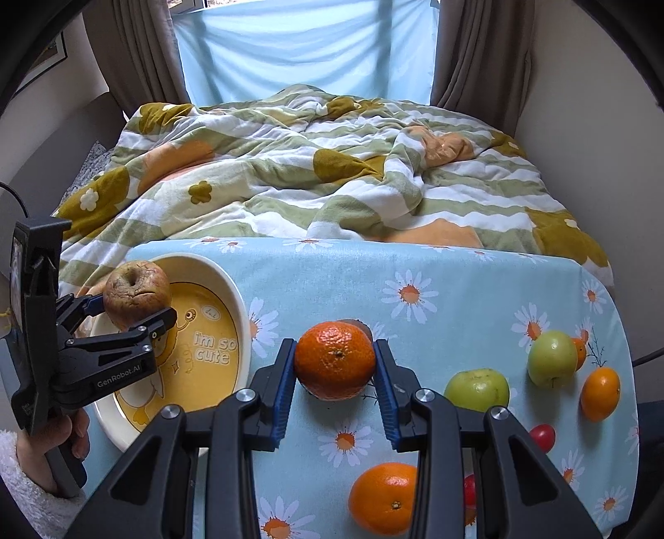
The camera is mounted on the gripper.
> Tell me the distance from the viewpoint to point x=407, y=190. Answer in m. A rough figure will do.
It's roughly 0.48 m from the lens.
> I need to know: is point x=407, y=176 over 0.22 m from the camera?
yes
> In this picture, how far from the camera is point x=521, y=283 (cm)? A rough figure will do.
23 cm or so.
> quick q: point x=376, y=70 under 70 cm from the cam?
no
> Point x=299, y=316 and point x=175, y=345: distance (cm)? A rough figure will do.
Roughly 12 cm.
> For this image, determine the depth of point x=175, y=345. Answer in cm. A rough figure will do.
Close to 20 cm.
